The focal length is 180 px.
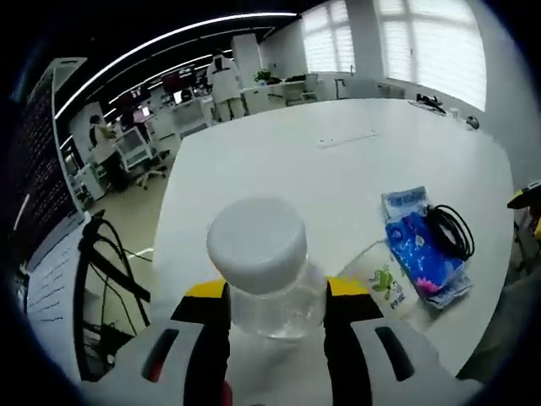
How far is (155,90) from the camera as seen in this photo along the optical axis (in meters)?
2.192

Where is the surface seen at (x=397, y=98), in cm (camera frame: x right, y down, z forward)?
(170.3, -145.7, 177.9)

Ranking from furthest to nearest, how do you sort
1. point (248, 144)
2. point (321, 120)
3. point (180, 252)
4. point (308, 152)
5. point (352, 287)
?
point (321, 120), point (248, 144), point (308, 152), point (180, 252), point (352, 287)

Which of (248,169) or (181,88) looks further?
(181,88)

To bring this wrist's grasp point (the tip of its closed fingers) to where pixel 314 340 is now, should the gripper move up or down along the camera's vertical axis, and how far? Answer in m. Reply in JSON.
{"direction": "down", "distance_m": 0.102}

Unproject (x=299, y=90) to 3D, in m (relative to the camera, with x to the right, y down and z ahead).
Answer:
(0.446, -2.169, 3.002)

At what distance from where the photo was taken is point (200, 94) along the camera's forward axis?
2.388 m

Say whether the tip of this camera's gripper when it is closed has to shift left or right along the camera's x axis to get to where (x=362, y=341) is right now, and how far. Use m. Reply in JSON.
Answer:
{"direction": "right", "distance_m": 0.034}

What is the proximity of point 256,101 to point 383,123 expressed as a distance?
2752 mm

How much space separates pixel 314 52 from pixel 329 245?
4698 millimetres

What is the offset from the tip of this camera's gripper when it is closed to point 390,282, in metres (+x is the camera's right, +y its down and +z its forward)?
(0.111, 0.026, 0.010)

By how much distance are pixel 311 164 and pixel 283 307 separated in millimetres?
374

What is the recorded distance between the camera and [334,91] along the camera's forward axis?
2911mm

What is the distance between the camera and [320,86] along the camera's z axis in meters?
2.741

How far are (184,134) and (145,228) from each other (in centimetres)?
134.1

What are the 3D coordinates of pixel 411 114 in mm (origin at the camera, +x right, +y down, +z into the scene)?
(801, -521, 747)

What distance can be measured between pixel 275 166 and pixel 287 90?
3.314 m

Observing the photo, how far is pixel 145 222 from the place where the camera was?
1585 mm

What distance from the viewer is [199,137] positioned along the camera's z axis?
762 mm

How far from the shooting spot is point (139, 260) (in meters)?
1.193

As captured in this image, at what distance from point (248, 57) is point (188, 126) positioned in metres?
4.296

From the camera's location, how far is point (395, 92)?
1.742 m

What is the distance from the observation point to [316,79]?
258.3 cm

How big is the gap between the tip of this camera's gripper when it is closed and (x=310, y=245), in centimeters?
13.7

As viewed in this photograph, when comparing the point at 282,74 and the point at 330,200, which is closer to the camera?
the point at 330,200

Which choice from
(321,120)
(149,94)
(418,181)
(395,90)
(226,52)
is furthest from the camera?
(226,52)
